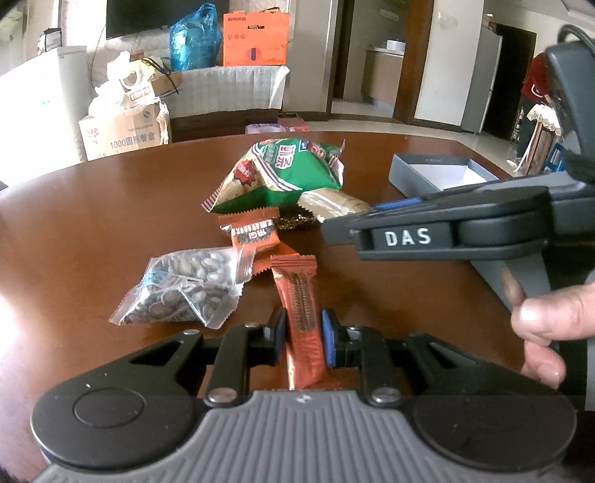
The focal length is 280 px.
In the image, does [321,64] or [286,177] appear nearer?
[286,177]

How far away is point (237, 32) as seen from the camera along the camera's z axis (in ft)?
4.25

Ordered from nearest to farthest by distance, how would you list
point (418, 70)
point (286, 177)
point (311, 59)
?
point (286, 177), point (311, 59), point (418, 70)

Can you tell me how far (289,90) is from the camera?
6.653ft

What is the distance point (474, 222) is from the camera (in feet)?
0.27

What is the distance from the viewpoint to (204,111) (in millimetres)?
1596

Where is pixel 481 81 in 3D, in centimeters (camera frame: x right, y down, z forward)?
(232.8, -214.5, 250.0)

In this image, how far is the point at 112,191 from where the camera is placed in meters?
0.31

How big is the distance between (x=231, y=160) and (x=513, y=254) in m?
0.38

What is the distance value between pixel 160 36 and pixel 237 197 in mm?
2160

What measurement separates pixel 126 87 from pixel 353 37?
3.16 meters

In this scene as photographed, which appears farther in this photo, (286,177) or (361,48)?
(361,48)

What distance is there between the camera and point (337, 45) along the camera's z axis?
6.167ft

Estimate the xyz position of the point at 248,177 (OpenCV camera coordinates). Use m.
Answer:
(-0.050, -0.064, 0.248)

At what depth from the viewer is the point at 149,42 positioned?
1398mm

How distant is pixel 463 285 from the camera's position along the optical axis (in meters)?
0.23

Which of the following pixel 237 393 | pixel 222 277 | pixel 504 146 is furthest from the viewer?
pixel 504 146

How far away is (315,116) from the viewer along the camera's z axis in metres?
2.23

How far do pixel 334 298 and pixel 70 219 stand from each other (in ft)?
1.09

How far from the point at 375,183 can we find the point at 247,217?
0.654ft

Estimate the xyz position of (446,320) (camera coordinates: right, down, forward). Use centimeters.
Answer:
(11.9, 6.0, 19.7)

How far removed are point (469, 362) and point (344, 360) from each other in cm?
4.4
